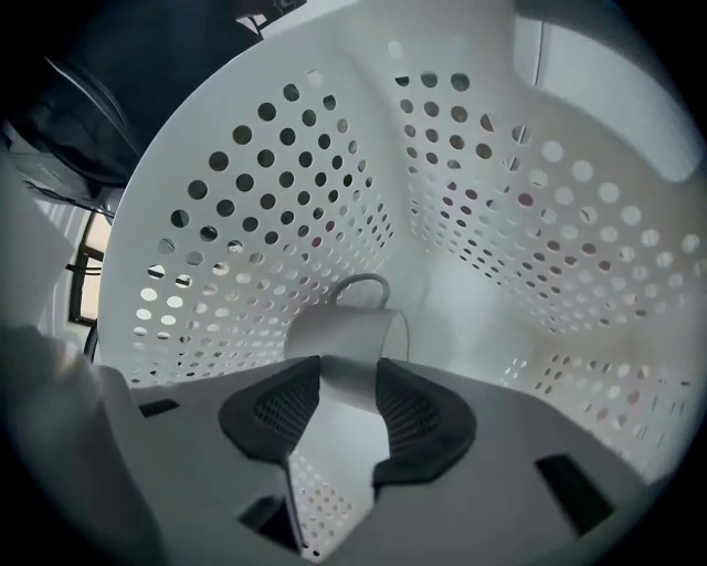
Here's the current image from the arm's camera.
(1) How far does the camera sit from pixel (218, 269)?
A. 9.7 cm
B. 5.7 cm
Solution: A
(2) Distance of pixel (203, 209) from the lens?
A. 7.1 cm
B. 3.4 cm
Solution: A
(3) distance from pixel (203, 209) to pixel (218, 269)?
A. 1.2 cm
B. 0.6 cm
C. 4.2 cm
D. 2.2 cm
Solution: C
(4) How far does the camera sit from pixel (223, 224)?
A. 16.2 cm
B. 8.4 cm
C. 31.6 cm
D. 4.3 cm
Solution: B
